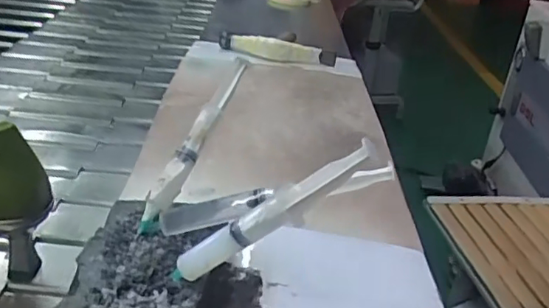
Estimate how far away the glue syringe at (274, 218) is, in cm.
31.6
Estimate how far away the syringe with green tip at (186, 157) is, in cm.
40.1
